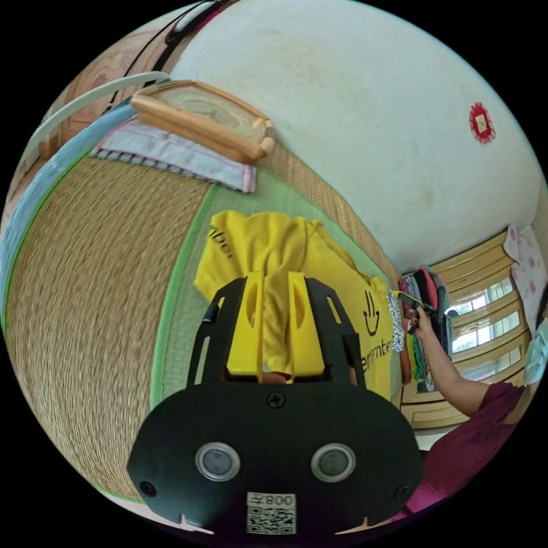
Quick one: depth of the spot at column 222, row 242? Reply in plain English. Looking through the camera, the spot at column 222, row 242 is about 398 mm away.
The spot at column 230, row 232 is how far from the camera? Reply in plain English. Along the camera's viewing axis, the spot at column 230, row 232 is 434 mm out.
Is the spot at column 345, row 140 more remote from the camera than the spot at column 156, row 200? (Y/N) Y.
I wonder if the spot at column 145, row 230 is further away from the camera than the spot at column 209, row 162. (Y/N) N.
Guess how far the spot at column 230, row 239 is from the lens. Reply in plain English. The distance between the camera and the spot at column 230, row 239 comes out to 423 mm.
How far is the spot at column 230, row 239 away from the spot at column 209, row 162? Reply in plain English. As the crow flies, the spot at column 230, row 239 to the spot at column 209, row 162 is 308 mm.
